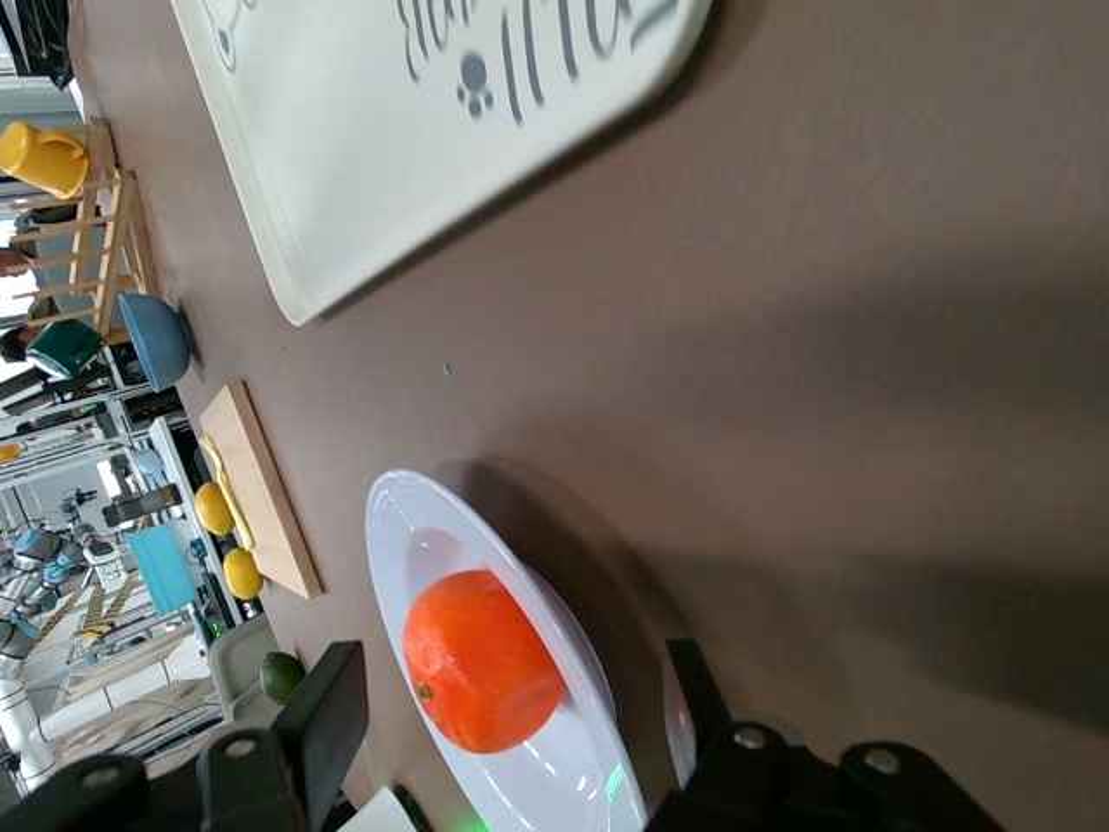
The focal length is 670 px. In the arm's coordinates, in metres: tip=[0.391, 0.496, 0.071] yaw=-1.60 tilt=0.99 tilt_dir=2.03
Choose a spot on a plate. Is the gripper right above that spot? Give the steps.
Plate: at (395, 520)
Spot straight below the gripper: (708, 547)
Error right in the image ≈ -0.158 m
Error up in the image ≈ -0.072 m, after correcting for the viewing angle (in raw pixels, the point is above the landing spot)
Image right, in the arm's axes = (cos(yaw), sin(yaw)) = (cos(-1.60), sin(-1.60)) = (-0.029, -1.000)
Image up, in the arm's axes = (-sin(yaw), cos(yaw)) = (1.000, -0.029)
Move = error right × image right + error up × image up = -0.158 × (-0.029, -1.000) + (-0.072) × (1.000, -0.029) = (-0.067, 0.160) m
Target = tip + move = (0.391, 0.496) + (-0.067, 0.160) = (0.324, 0.656) m
Distance to move = √((-0.067)² + 0.160²) = 0.173 m
Lined up (within 0.02 m)? 0.173 ≥ 0.02, so no
